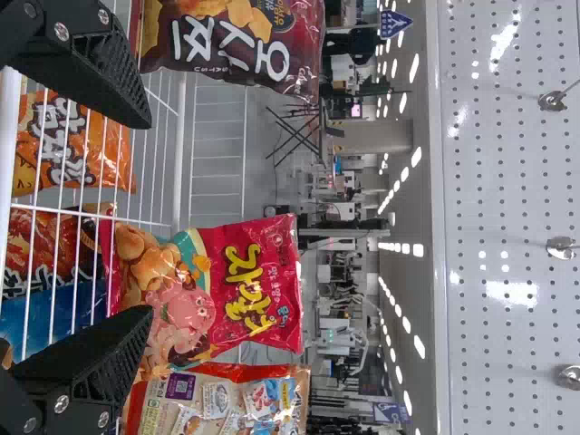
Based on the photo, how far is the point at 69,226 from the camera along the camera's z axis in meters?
0.47

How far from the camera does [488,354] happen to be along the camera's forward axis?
40.1 centimetres

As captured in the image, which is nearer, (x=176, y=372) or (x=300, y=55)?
(x=176, y=372)

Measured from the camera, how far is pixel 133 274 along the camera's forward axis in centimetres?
36.4

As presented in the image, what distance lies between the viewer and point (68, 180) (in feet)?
1.61

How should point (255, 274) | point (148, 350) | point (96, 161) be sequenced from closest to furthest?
1. point (148, 350)
2. point (255, 274)
3. point (96, 161)

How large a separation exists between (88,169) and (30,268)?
0.16m

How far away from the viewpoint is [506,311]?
0.40 meters

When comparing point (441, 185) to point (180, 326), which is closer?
point (180, 326)

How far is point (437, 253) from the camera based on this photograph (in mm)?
421

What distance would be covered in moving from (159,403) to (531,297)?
426 millimetres

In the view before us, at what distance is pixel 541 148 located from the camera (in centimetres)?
40.7

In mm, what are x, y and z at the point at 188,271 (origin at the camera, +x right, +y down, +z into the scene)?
(-116, 62, 393)

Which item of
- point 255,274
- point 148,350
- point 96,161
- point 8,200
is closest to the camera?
point 8,200

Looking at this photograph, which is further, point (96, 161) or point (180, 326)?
point (96, 161)

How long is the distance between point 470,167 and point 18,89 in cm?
45.1

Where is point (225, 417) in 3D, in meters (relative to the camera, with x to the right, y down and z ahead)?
(-0.076, 0.225, 0.393)

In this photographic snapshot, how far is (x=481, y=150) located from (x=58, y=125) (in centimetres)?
54.4

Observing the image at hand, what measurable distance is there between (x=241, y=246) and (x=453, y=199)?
26.4 cm

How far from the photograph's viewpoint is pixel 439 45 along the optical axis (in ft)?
1.49

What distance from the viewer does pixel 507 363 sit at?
1.303ft

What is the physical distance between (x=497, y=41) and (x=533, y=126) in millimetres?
113

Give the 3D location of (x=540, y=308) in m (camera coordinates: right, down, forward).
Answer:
(0.275, 0.104, 0.395)
